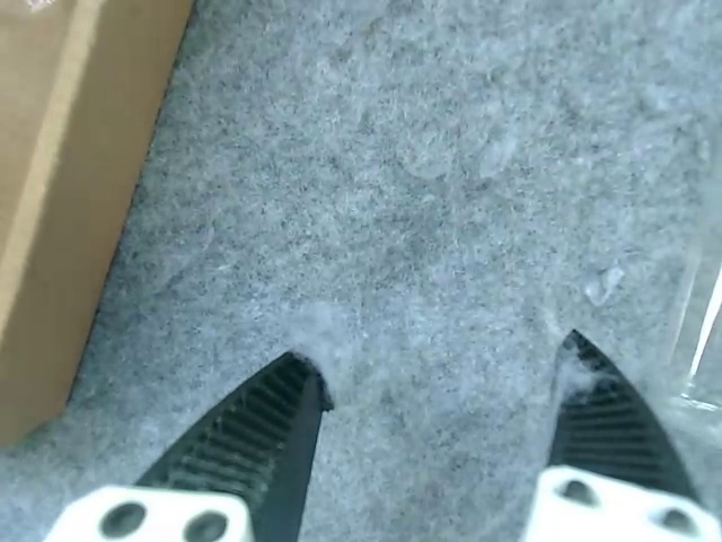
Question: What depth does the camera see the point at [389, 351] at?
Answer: approx. 146 mm

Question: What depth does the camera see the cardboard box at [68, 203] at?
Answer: approx. 117 mm

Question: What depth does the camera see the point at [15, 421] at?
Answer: approx. 128 mm

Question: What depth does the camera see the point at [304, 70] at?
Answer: approx. 142 mm

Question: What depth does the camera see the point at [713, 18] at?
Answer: approx. 132 mm

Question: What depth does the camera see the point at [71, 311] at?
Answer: approx. 136 mm

